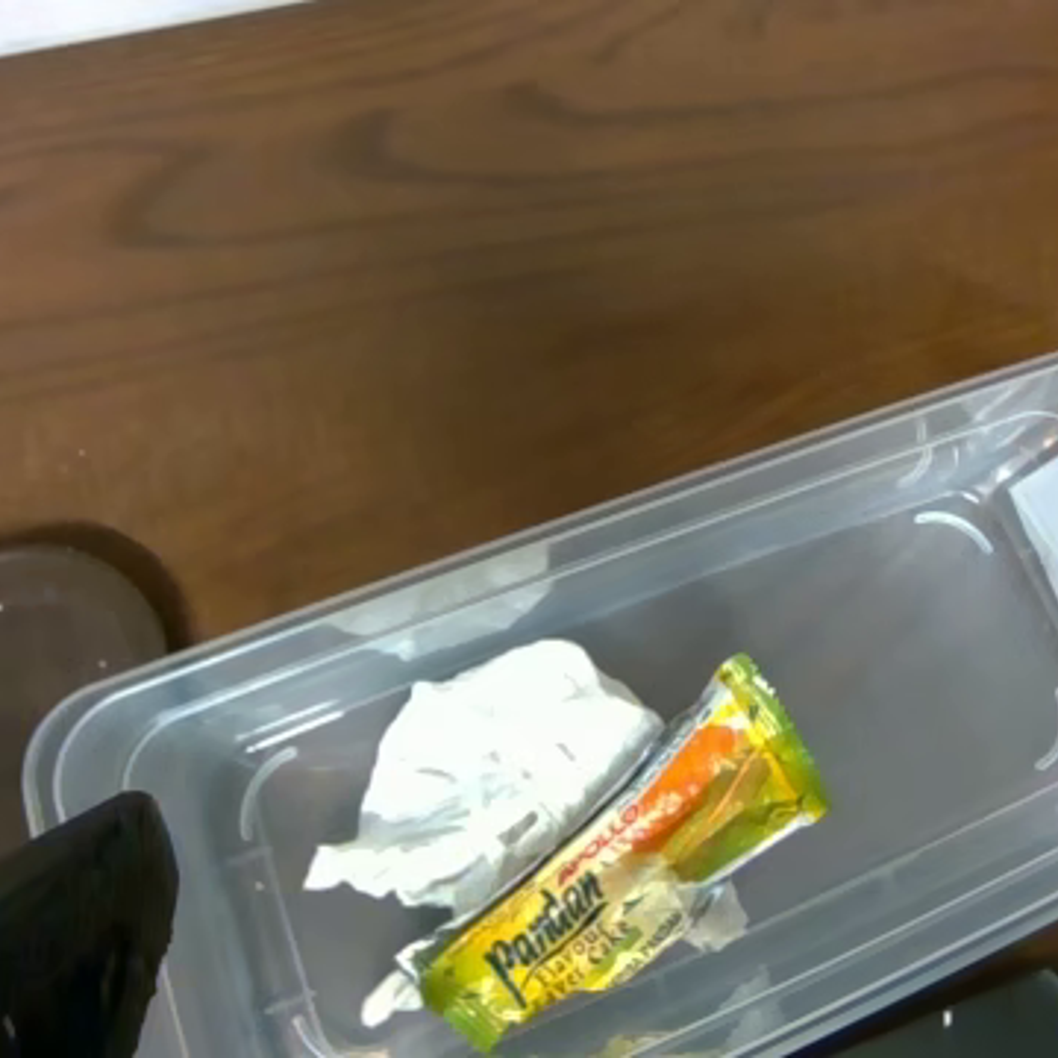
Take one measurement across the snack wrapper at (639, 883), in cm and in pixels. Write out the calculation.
Physical span ≈ 4.2 cm
Edge pixels: (586, 829), (684, 930)
Span in pixels = √((684 − 586)² + (930 − 829)²) = 141 px
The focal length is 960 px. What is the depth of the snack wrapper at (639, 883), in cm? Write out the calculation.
Depth = focal length × physical span ÷ span in pixels = 960 × 4.2 ÷ 141 = 28.6 cm
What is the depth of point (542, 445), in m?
0.355
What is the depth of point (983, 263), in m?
0.399
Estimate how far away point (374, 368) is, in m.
0.358
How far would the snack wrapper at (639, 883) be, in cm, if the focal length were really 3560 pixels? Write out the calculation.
Depth = focal length × physical span ÷ span in pixels = 3560 × 4.2 ÷ 141 = 106.0 cm
